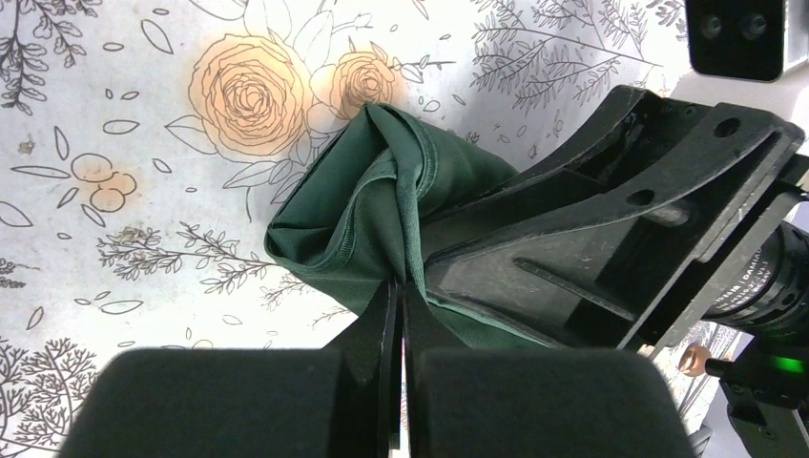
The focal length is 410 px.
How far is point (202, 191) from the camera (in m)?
0.135
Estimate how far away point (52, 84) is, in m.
0.107
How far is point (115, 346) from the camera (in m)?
0.135
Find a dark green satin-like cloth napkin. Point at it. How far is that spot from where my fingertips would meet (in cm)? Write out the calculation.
Where the fingertips would meet: at (400, 285), depth ≈ 14.9 cm
Dark green satin-like cloth napkin: at (397, 169), depth ≈ 13.7 cm
Ahead = object depth − fingertip depth = 13.7 − 14.9 = -1.2 cm
Right of the fingertips ≈ -0.1 cm
Down from the fingertips ≈ -4.0 cm
Total distance = √(ahead² + right² + down²) = √((-1.2)² + (-0.1)² + (-4.0)²) = 4.2 cm
